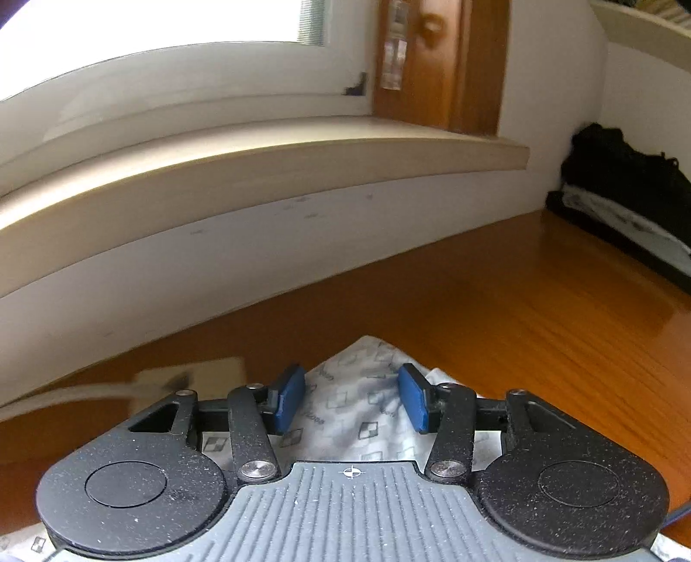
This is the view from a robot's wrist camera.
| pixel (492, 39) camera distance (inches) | 8.0 |
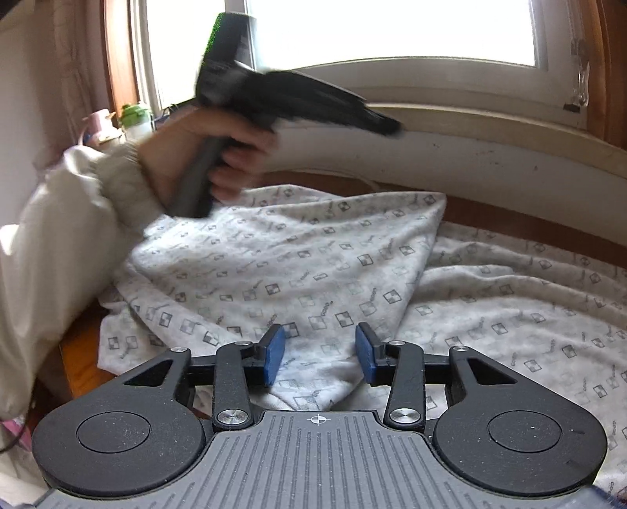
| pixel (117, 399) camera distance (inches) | 2.1 |
